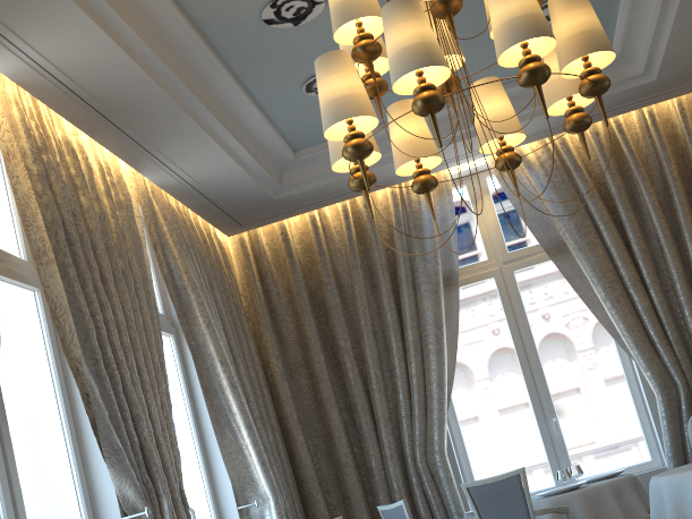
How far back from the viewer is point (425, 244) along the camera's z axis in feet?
31.9

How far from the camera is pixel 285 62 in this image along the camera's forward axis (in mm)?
7365

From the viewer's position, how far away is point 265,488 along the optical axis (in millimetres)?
8310

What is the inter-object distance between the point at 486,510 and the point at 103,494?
103 inches

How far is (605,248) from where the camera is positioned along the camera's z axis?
30.8ft

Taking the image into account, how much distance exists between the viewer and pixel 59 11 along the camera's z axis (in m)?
5.50

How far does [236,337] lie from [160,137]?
92.6 inches

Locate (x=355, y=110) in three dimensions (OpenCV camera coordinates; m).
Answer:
(0.04, -0.66, 4.51)

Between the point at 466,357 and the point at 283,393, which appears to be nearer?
the point at 283,393

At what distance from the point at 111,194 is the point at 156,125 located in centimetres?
64

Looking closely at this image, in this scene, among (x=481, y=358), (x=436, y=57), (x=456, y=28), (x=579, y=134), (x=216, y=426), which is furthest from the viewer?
(x=481, y=358)

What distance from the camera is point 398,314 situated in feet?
32.4

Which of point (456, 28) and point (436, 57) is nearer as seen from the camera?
point (436, 57)

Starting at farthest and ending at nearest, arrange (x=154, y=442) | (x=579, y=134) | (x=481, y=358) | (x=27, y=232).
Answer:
(x=481, y=358), (x=154, y=442), (x=27, y=232), (x=579, y=134)

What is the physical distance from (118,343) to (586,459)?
35.9 feet

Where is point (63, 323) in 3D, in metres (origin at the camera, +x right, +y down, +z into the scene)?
(-1.68, 0.38, 6.00)

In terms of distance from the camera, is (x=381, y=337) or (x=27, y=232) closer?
(x=27, y=232)

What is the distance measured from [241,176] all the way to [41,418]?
300 centimetres

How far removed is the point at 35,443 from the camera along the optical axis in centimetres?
634

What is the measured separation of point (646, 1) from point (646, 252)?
8.16 feet

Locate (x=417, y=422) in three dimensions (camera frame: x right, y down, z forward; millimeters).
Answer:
(667, 1520, 9306)

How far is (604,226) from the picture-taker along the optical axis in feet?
30.9

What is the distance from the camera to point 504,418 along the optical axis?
52.5ft
